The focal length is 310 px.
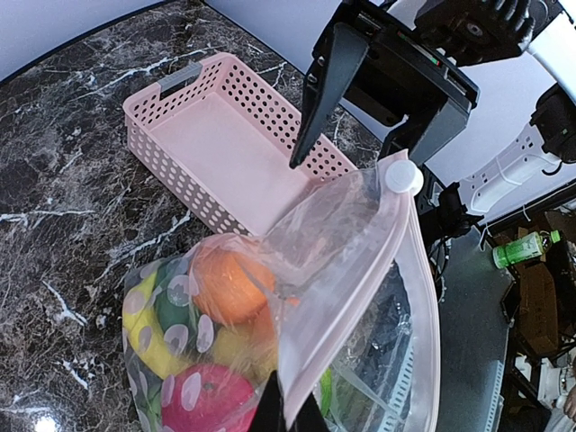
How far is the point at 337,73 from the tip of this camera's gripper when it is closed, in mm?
138

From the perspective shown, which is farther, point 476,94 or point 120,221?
point 120,221

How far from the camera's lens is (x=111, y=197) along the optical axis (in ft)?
1.148

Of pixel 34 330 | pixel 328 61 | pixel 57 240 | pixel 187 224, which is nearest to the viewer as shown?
pixel 328 61

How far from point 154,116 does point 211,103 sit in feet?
0.388

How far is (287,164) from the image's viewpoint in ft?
1.650

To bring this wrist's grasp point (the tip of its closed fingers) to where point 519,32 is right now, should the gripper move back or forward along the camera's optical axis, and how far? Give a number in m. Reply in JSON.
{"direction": "back", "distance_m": 0.017}

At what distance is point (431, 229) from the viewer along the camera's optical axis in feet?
1.836

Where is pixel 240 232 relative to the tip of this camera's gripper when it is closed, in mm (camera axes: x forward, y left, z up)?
(260, 48, 37)

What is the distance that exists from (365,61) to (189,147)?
1.074ft

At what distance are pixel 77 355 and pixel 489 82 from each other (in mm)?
834

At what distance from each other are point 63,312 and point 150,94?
10.97 inches

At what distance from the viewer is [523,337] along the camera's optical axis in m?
0.673

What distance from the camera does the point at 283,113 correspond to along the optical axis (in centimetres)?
45.8

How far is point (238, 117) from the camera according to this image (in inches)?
19.51

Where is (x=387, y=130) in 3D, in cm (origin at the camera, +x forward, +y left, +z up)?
(69.0, -25.6, 20.9)

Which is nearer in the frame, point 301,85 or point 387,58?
point 387,58

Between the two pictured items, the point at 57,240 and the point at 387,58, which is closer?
the point at 387,58

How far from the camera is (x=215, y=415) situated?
0.579 ft

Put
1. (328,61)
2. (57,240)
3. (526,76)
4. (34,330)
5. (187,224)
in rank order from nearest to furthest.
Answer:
(328,61), (34,330), (57,240), (187,224), (526,76)

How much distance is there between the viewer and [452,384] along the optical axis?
0.495 meters

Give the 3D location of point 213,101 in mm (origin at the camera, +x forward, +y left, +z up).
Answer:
(484, 111, 194)

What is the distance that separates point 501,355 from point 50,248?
3.191ft

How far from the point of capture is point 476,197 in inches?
17.45

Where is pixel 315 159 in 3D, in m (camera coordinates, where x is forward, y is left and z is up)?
(0.491, -0.057, 0.093)

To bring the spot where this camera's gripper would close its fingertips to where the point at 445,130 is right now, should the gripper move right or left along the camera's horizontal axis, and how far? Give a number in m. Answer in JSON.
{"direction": "right", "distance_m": 0.089}

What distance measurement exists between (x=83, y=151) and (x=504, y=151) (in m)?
0.615
